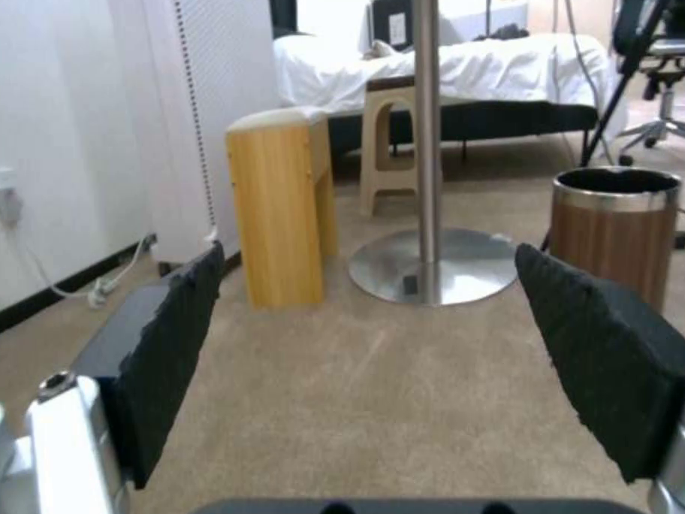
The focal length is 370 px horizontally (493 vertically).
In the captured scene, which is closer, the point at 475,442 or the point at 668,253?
the point at 475,442

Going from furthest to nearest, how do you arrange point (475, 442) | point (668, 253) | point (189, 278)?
point (668, 253) → point (475, 442) → point (189, 278)

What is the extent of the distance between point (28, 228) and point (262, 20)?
1025mm

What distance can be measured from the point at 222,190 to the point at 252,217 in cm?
32.6

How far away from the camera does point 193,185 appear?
4.065 feet

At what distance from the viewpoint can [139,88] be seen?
3.963ft

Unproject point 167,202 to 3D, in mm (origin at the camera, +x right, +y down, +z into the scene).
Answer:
(-629, -148, 1303)

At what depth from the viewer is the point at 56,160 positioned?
1.347 metres

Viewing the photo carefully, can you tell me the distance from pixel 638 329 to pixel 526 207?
5.665 ft

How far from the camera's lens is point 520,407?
66.6 cm

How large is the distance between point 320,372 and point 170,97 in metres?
0.849

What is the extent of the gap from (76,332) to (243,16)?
0.993 metres

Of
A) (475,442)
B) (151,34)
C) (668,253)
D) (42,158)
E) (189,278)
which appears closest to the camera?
(189,278)

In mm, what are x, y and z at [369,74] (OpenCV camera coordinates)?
(158, -792, 2097)

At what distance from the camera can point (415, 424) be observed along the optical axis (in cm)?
66.0

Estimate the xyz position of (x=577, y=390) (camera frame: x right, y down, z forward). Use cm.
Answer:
(6.3, 2.7, 9.6)

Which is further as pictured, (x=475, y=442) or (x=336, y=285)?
(x=336, y=285)

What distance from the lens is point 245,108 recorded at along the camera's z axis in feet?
4.579

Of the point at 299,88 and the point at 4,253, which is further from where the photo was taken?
the point at 299,88

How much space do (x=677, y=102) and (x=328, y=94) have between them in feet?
6.753

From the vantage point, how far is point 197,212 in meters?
1.262

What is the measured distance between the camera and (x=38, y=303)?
51.08 inches

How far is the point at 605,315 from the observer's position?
86mm
